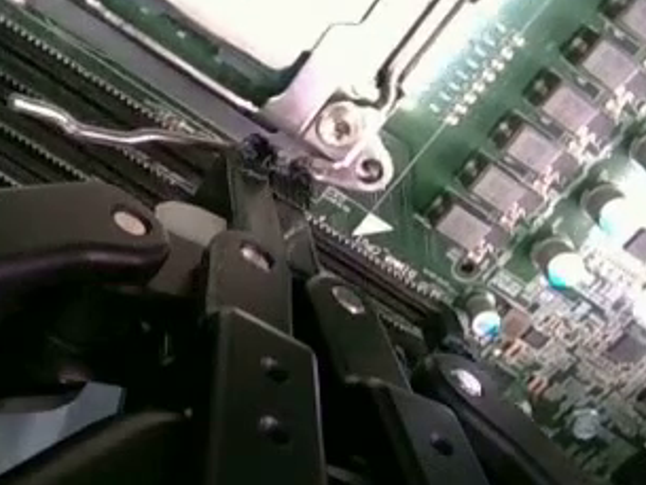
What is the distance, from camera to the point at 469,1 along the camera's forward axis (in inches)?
6.39

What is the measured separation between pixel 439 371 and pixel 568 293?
83 mm

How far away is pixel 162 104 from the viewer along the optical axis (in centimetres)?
17.0

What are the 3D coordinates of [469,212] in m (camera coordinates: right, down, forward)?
(0.029, -0.006, 0.179)

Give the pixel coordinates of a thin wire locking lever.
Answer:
(98, 134)

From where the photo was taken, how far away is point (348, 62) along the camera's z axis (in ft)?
0.54

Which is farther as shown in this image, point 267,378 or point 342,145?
point 342,145

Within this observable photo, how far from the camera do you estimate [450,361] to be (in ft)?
0.42

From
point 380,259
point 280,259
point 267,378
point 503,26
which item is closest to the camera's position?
point 267,378

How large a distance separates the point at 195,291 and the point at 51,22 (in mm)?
78

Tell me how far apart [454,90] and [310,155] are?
3.1cm

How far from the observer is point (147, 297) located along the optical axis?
0.350ft

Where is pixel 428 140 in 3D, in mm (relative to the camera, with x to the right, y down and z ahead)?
(21, -21, 179)

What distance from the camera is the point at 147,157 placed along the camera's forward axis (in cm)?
17.4

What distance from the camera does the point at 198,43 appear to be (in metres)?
0.16

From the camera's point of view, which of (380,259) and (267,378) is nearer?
(267,378)

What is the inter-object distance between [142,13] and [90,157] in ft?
0.11

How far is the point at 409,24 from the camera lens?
0.16 meters
